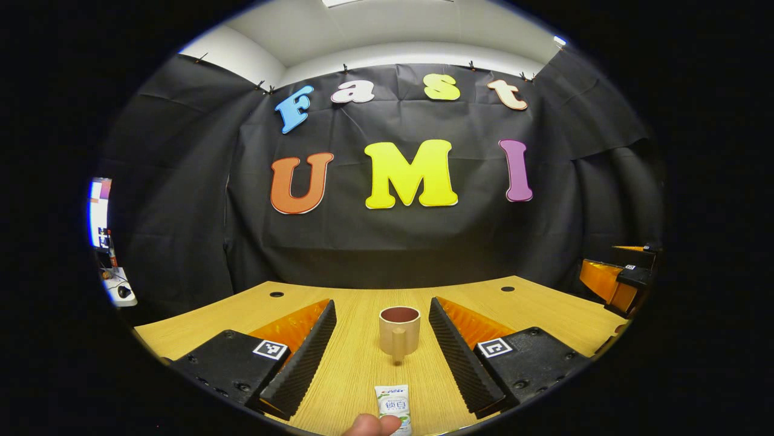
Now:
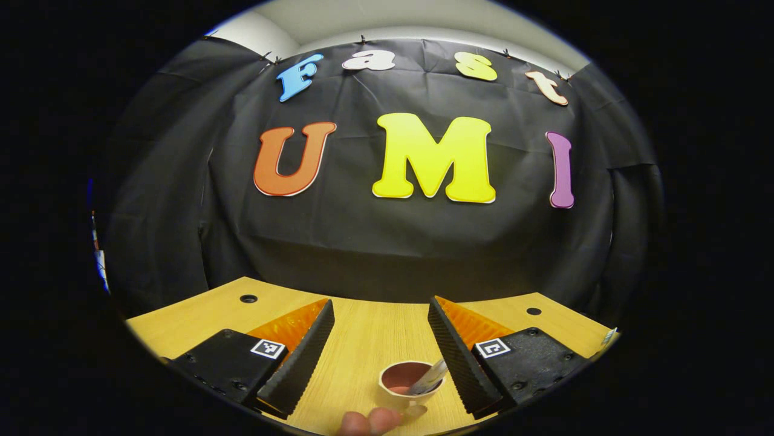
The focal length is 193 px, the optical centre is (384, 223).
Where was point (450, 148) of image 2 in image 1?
[420, 167]
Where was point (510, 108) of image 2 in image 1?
[470, 123]
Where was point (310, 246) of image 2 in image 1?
[323, 249]
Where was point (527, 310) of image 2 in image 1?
[502, 288]
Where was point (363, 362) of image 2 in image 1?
[369, 320]
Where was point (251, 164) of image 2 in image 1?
[267, 189]
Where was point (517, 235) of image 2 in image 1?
[481, 227]
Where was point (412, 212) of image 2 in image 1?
[396, 218]
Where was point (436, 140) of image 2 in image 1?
[409, 162]
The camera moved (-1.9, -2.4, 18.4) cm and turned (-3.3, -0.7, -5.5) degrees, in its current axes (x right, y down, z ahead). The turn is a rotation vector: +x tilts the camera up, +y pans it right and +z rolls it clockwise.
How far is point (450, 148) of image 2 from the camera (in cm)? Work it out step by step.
In image 1: (420, 167)
Lens distortion: too large to triangulate
Depth by eye ≈ 48.3 cm
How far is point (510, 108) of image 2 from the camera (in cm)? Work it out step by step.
In image 1: (470, 123)
Lens distortion: too large to triangulate
Depth by eye ≈ 46.3 cm
